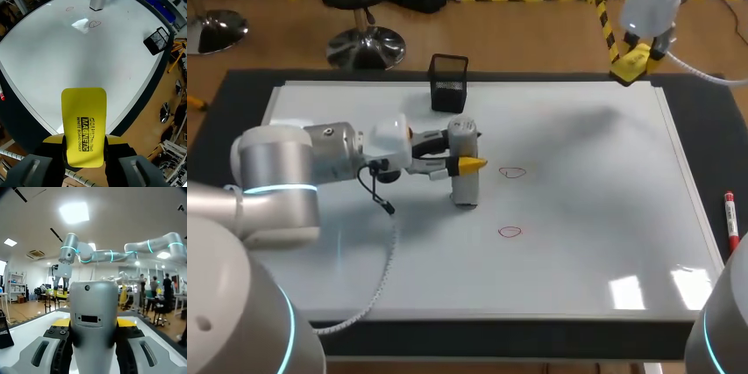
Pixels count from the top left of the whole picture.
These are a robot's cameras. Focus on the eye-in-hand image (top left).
Prompt: Tell which is farther away: point (14, 134) or the yellow eraser @ (84, 120).
Response: point (14, 134)

Prompt: Tell which is farther away: point (84, 56) or point (142, 125).
Response: point (142, 125)

Prompt: Tell which is farther away: point (131, 80) or point (48, 81).
Response: point (131, 80)

Prompt: Work out how far point (22, 109) is from the camera's viewpoint. I need it in metres. Round it.
Response: 0.21

Prompt: Tell me the distance from the camera to point (133, 95). I need it in metres. Round it.
Response: 0.26

Prompt: How far apart are point (131, 80) and the yellow eraser @ (84, 120) in real space, point to point in metres? Round it.
Response: 0.23

Prompt: Report the point-to-point distance between point (14, 134) and point (84, 56). I need it in metres. Round it.
Response: 0.36

